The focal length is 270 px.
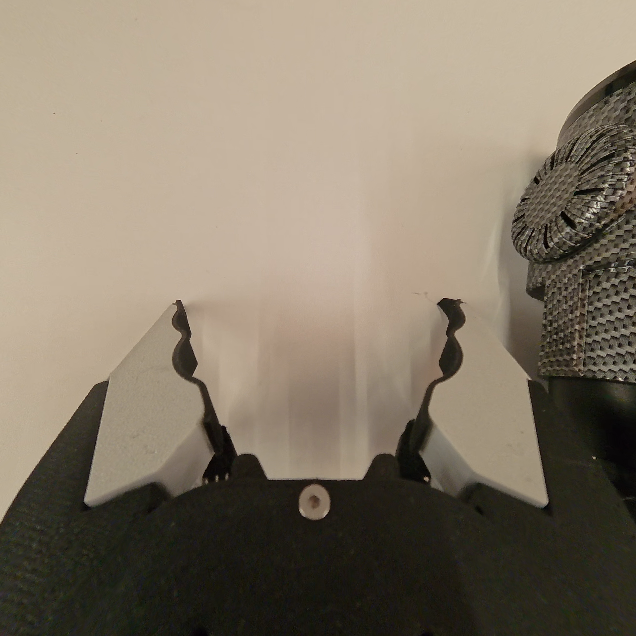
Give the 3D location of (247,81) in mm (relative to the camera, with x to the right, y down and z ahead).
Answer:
(-44, -148, 167)

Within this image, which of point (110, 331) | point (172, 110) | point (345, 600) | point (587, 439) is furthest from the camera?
point (172, 110)

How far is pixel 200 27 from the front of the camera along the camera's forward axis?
0.572ft

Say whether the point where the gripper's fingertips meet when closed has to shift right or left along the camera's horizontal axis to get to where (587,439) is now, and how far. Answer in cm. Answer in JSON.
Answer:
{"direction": "right", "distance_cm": 9.7}

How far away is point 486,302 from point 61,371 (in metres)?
0.225

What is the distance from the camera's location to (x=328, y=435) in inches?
5.18

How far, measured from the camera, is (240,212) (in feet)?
0.500

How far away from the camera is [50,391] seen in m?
0.137

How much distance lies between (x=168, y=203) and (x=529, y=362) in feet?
0.701

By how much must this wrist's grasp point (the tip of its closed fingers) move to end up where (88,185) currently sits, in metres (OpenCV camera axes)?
(-0.135, -0.063, 0.004)

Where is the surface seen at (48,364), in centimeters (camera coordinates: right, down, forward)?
(-14.0, 2.4, 13.9)

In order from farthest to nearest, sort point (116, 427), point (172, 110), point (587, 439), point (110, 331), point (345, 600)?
point (172, 110)
point (110, 331)
point (587, 439)
point (116, 427)
point (345, 600)

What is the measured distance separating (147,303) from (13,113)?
15.4 cm

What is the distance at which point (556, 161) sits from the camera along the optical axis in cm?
11.4

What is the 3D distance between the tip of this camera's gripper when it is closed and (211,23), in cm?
19.3

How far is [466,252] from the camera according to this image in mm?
146

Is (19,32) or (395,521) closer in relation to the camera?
(395,521)

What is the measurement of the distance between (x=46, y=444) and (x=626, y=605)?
20.5cm

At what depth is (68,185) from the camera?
0.156 metres

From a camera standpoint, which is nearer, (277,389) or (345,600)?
(345,600)

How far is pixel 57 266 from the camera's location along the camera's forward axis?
14.8cm

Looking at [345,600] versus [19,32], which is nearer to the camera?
[345,600]

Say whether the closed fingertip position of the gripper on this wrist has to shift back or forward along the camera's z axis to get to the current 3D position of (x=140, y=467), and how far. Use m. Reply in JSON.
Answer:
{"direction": "back", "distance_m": 0.094}

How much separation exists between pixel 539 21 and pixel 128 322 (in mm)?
311

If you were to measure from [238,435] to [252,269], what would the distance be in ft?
0.283

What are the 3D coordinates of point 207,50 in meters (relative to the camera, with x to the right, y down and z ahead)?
(-0.071, -0.172, 0.171)

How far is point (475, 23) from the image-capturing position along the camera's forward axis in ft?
0.563
